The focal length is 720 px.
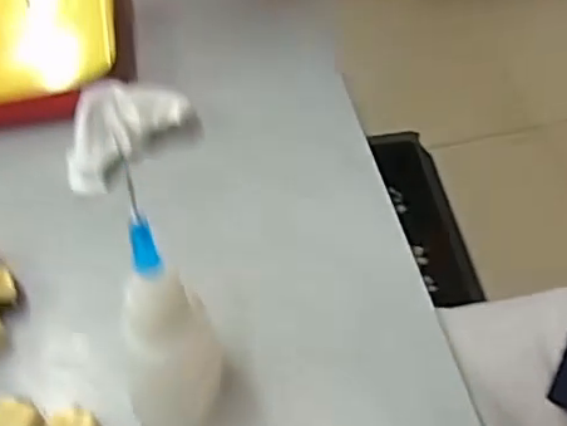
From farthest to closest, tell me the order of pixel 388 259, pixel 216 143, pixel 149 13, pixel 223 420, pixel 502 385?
pixel 502 385, pixel 149 13, pixel 216 143, pixel 388 259, pixel 223 420

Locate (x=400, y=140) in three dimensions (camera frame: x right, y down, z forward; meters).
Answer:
(0.186, -0.112, 1.192)

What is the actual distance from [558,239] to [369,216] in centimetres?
111.0

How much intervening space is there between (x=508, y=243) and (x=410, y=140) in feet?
0.924

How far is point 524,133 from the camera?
135.8cm

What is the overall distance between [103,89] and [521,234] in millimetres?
1136

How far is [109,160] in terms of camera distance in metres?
0.285

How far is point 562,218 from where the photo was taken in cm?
130.1

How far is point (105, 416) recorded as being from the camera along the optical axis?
22.2 cm

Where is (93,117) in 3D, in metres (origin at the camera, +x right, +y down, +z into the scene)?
(-0.075, -0.037, 0.287)

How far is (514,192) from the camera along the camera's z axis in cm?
131.7

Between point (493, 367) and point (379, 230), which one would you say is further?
point (493, 367)

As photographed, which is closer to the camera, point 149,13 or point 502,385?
point 149,13

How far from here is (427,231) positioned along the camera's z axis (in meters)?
1.169

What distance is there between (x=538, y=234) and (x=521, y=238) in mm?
30

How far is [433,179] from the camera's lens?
46.45 inches

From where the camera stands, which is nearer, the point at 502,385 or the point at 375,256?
the point at 375,256

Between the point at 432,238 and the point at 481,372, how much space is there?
0.756 m

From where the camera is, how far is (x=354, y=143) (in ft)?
0.970

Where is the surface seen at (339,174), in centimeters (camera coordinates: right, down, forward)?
(2.2, -1.5, 29.1)

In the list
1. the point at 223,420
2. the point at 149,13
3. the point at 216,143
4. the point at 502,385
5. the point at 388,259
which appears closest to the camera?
the point at 223,420

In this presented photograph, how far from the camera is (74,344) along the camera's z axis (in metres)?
0.243
